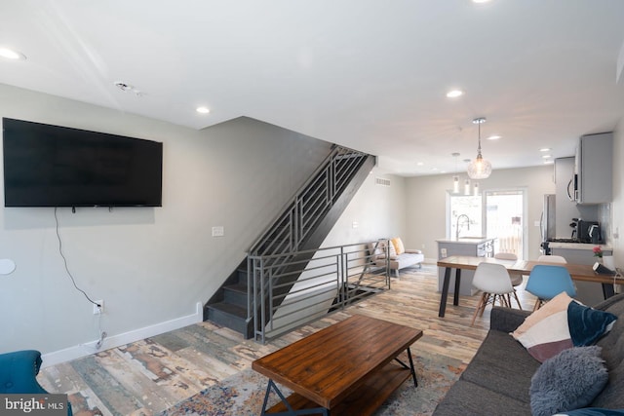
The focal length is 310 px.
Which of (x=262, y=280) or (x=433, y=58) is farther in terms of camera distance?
(x=262, y=280)

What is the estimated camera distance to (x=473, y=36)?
1912 mm

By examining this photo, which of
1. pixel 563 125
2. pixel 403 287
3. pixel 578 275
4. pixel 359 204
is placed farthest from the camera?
pixel 359 204

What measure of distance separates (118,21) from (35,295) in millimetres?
2527

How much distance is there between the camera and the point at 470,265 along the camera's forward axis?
3.87m

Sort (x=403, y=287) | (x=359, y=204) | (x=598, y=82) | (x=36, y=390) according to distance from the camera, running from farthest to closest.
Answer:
(x=359, y=204)
(x=403, y=287)
(x=598, y=82)
(x=36, y=390)

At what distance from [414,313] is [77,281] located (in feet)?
13.3

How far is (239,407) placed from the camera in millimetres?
2250

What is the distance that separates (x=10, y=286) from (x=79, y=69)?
1943 millimetres

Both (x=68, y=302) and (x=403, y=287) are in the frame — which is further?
(x=403, y=287)

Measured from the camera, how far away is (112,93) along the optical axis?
9.18ft

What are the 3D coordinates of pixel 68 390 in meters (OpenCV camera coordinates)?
(-1.97, 1.47, 2.47)

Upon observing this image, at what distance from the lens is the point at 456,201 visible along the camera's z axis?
28.2 ft

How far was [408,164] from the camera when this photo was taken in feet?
22.4

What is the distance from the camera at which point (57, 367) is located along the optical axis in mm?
2807

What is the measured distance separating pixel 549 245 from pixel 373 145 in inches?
129

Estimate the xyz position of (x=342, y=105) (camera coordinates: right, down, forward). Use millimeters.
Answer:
(318, -1059, 3166)

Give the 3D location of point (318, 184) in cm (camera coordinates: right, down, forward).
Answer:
(12, -46, 595)

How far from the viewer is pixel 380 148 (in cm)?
519

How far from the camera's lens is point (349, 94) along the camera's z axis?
9.45 ft

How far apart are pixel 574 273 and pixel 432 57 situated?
115 inches

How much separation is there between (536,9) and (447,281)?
327 centimetres
